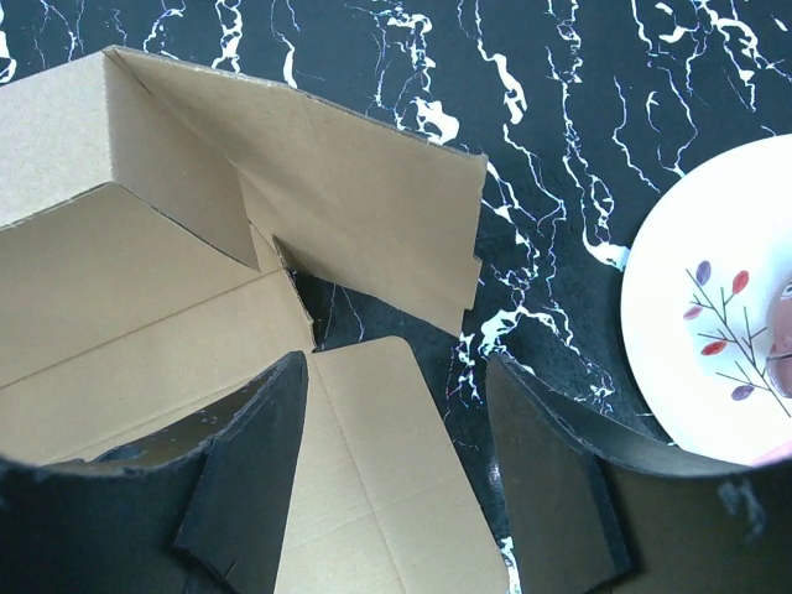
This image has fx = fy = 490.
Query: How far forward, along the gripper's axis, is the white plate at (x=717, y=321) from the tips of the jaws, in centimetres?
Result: 8.2
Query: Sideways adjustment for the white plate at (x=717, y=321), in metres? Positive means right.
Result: +0.178
